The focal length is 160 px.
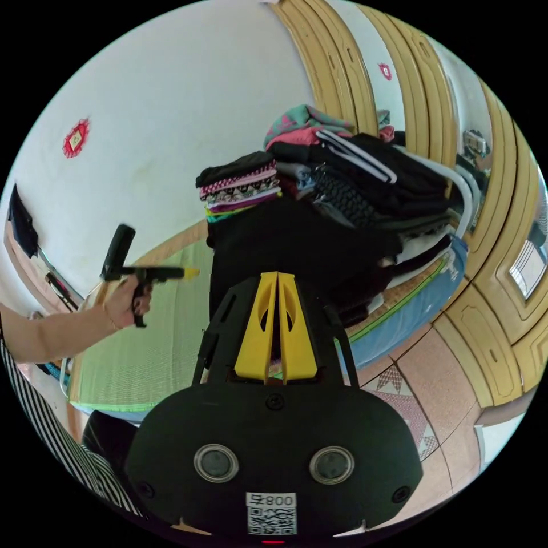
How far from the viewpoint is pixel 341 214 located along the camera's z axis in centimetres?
45.1

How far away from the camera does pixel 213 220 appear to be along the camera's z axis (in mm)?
626
